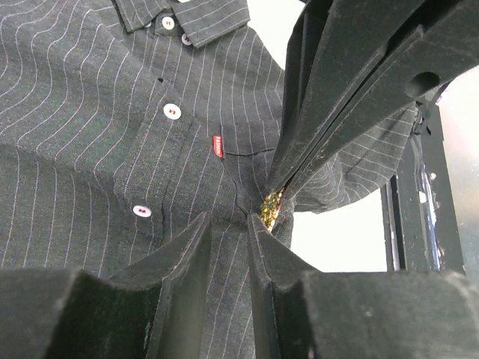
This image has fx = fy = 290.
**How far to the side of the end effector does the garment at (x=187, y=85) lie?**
0.045 m to the left

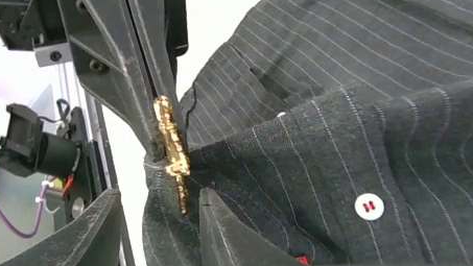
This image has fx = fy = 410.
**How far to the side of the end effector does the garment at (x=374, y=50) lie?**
0.167 m to the right

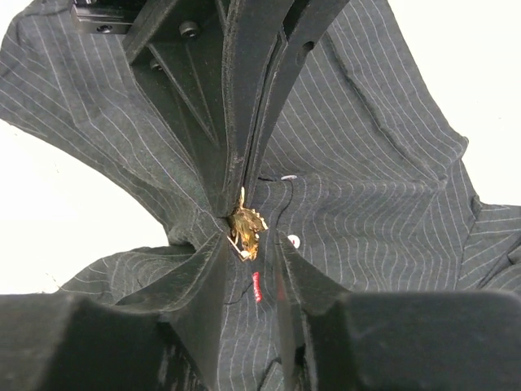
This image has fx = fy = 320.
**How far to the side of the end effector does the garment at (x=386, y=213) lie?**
0.127 m to the right

